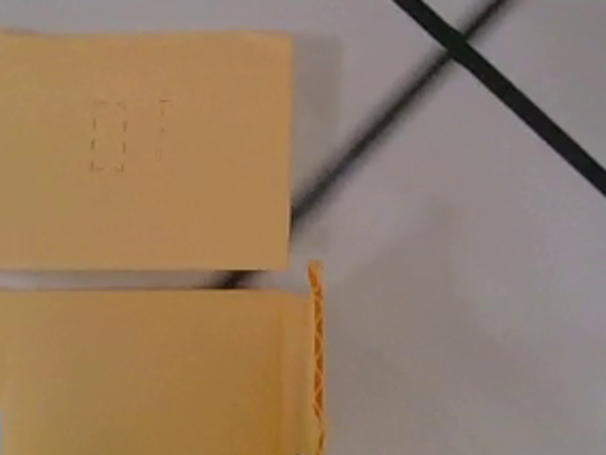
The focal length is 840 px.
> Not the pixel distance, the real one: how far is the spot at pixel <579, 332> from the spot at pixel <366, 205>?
About 4.1 centimeters
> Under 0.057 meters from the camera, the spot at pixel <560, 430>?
Nope
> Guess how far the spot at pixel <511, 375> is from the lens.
About 13.5 centimeters
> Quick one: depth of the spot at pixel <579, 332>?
About 13.8 centimeters
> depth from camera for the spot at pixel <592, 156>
About 14.3 centimeters
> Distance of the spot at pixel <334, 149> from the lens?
About 13.7 centimeters
